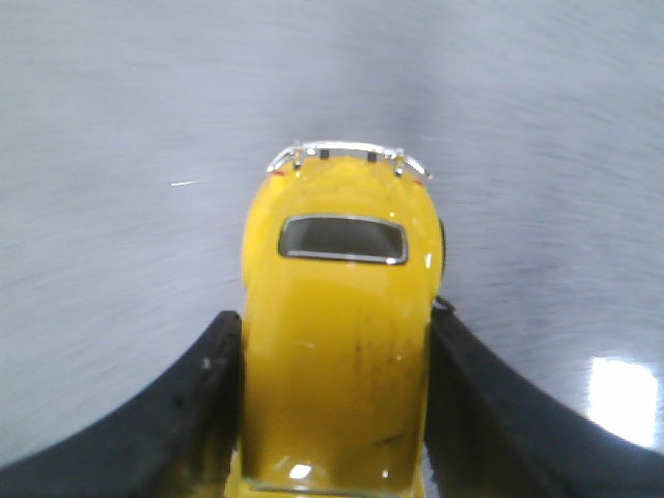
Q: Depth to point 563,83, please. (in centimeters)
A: 26.9 cm.
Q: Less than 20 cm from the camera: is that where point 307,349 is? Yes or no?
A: Yes.
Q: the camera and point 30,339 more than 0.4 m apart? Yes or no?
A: No.
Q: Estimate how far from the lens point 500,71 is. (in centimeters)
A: 28.0 cm.
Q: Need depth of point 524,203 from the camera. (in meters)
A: 0.262 m.
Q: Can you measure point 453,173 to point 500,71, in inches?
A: 2.4 in.
